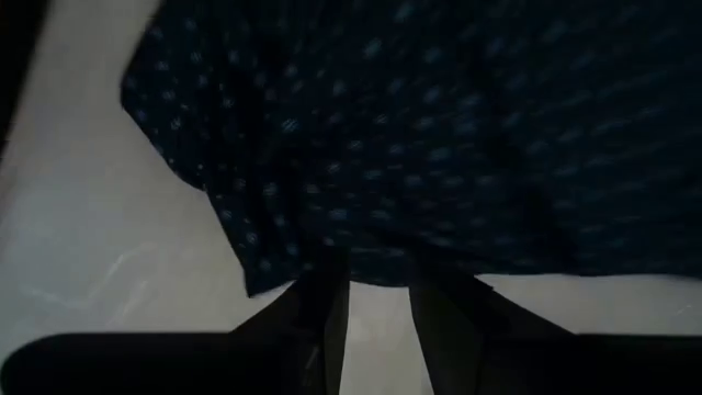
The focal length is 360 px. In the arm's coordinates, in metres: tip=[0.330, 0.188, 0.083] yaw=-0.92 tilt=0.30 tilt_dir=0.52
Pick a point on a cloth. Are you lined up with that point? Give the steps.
Cloth: pixel (466, 132)
Where the gripper would land: (367, 228)
Gap right in the image ≈ 0.053 m
Gap up in the image ≈ 0.051 m
Image right, in the arm's axes = (cos(yaw), sin(yaw)) = (cos(-0.92), sin(-0.92)) = (0.606, -0.796)
Image up, in the arm's axes = (-sin(yaw), cos(yaw)) = (0.796, 0.606)
Move = gap right * image right + gap up * image up = 0.053 * (0.606, -0.796) + 0.051 * (0.796, 0.606) = (0.073, -0.011) m
New position = tip + move = (0.330, 0.188) + (0.073, -0.011) = (0.403, 0.177) m
Length of the move = sqrt(0.073^2 + (-0.011)^2) = 0.074 m
Lined up (within 0.02 m)? 0.074 >= 0.02, so no
